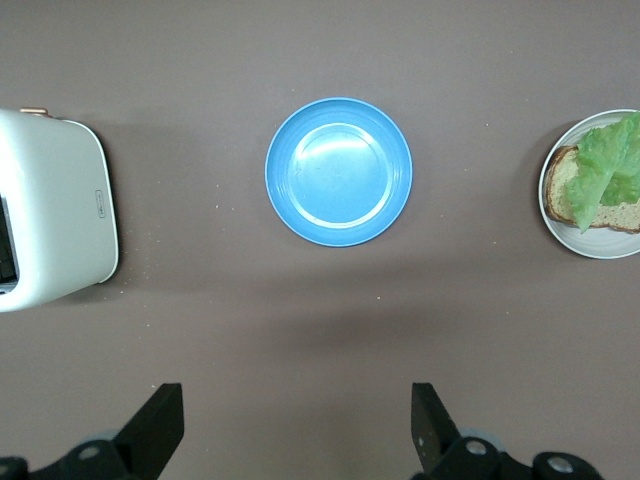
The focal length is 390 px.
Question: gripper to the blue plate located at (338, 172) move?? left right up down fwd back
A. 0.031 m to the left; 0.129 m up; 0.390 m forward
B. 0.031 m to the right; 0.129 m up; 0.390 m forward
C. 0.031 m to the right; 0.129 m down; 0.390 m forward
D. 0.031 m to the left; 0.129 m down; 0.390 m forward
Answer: B

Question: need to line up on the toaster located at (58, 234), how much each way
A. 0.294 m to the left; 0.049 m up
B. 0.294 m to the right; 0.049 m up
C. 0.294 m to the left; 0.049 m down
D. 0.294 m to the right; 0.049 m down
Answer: A

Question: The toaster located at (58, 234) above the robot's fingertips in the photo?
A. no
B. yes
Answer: B

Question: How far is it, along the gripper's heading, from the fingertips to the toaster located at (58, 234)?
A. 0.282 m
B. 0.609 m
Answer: A

